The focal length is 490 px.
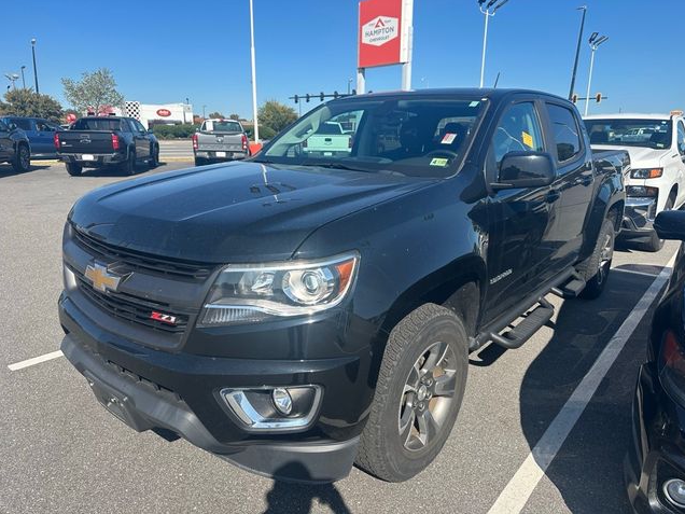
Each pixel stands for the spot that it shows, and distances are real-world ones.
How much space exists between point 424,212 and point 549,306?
6.21ft

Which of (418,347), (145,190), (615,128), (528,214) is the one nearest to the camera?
(418,347)

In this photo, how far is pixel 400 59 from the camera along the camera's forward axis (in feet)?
53.5

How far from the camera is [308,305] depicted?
1807mm

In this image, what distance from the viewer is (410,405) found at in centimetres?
234

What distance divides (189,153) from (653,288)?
25.1 m

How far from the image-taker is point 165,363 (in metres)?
1.89

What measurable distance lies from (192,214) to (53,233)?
6.33 meters

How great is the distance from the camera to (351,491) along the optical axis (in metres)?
2.34

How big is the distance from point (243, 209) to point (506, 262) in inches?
65.2

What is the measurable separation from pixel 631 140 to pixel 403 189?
7.36 metres

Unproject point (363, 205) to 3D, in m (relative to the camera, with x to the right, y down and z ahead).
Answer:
(0.09, -0.23, 2.13)

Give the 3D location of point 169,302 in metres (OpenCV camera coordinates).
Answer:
(-0.67, 0.17, 1.89)

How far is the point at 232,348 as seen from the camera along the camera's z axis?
5.92 feet

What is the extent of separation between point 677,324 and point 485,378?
1646mm

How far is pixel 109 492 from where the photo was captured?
2304 millimetres

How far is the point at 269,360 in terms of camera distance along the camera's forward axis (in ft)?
5.87

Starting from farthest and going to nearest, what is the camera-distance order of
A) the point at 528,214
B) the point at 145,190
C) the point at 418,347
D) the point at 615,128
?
the point at 615,128 → the point at 528,214 → the point at 145,190 → the point at 418,347

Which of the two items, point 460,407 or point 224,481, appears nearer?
point 224,481

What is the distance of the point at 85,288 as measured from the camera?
244cm

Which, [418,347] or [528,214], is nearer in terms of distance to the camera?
[418,347]

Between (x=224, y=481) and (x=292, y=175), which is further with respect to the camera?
(x=292, y=175)

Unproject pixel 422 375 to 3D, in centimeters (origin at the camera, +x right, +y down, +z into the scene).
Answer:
(39, 58, 240)
